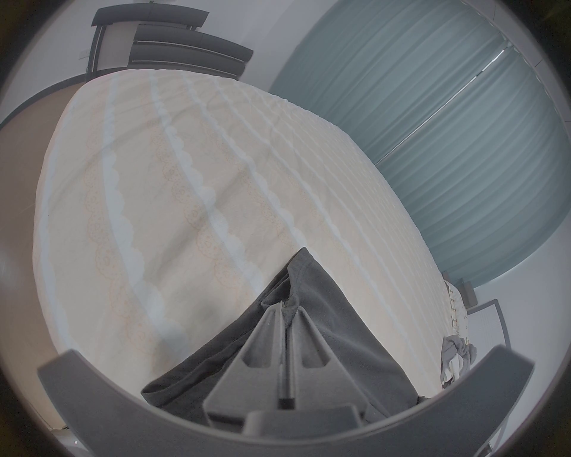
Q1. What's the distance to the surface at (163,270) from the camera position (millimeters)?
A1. Depth: 91 millimeters.

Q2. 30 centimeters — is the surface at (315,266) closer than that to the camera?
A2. Yes.

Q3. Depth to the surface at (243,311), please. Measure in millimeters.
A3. Depth: 111 millimeters.

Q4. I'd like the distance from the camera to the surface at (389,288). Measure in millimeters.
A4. The depth is 251 millimeters.

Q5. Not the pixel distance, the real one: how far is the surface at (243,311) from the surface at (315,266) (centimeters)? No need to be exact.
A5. About 9 centimeters, straight-line.

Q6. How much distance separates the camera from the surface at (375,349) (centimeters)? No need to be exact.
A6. Somewhere near 15 centimeters.

